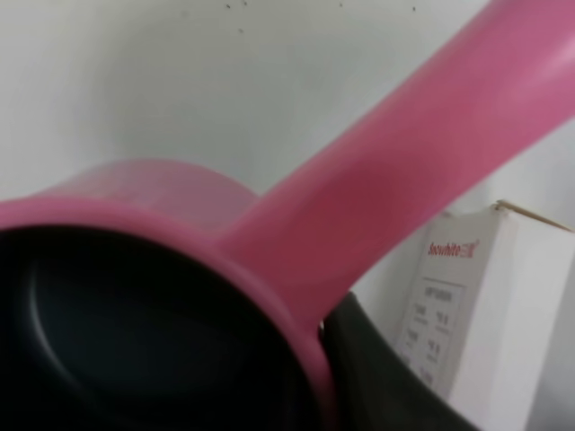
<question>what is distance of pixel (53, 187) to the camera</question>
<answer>0.226m.</answer>
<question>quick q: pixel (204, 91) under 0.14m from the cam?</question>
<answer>No.</answer>
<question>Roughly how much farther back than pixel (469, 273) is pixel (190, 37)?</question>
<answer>0.052m.</answer>
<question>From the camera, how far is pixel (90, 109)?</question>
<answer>0.237m.</answer>
